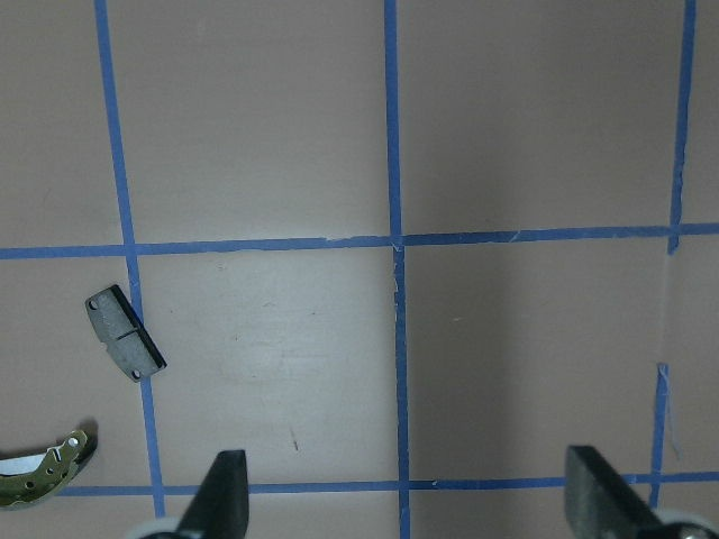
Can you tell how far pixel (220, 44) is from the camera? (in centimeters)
Roughly 43.1 cm from the viewpoint.
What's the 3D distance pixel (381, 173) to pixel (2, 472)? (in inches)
Straight line: 17.8 in.
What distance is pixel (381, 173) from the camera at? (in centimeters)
Roughly 44.9 cm from the viewpoint.
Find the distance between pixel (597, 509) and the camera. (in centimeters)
Pixel (597, 509) sits about 12.5 cm away.
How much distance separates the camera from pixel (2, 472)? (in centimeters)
That's 48.9 cm.
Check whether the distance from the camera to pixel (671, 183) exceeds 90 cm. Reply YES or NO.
NO.
